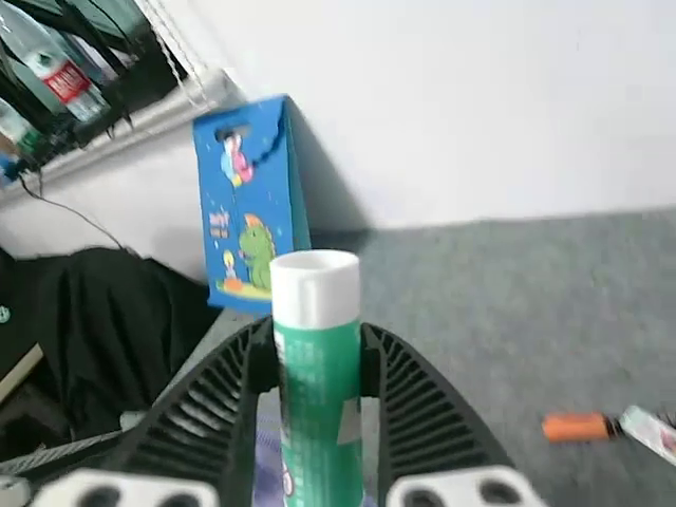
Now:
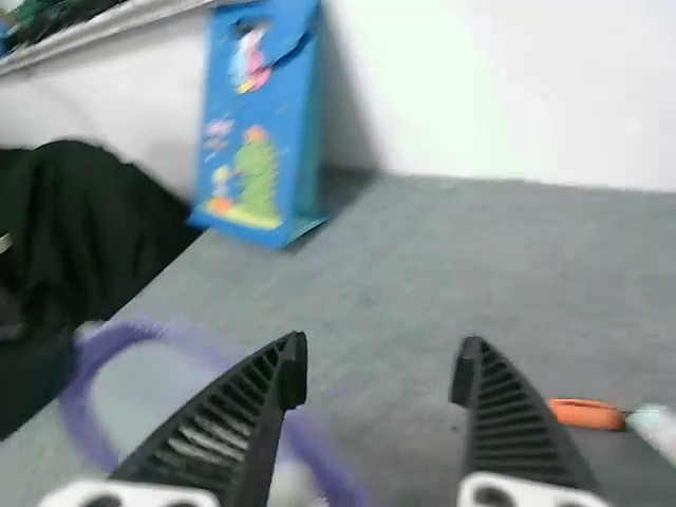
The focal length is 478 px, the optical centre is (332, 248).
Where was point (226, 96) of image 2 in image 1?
[221, 191]
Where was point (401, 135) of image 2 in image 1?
[380, 196]
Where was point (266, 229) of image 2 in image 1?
hidden
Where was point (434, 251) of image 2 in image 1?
[426, 298]
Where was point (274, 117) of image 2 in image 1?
[265, 203]
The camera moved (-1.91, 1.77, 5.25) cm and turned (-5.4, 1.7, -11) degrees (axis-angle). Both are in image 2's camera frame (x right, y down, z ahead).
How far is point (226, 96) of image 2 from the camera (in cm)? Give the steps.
In image 1: (221, 191)
Lens distortion: small
With the camera's turn undone = (221, 191) rotated by (5.4, -1.7, 11) degrees = (222, 122)
Shift in y = 122 - 96 = 26 px
Pixels from centre = 122 - 248 = -126 px
Depth = (focal length * move down - pixels from centre * move ahead) / shift = (478 * 1.77 - (-126) * 5.25) / 26 = (846.06 - (-661.5)) / 26 = 1507.56 / 26 = 58.0 cm
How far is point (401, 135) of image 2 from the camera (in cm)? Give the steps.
In image 1: (380, 196)
Lens distortion: small
With the camera's turn undone = (380, 196) rotated by (5.4, -1.7, 11) degrees = (380, 159)
Shift in y = 159 - 135 = 24 px
Pixels from centre = 159 - 248 = -89 px
Depth = (focal length * move down - pixels from centre * move ahead) / shift = (478 * 1.77 - (-89) * 5.25) / 24 = (846.06 - (-467.25)) / 24 = 1313.31 / 24 = 54.7 cm
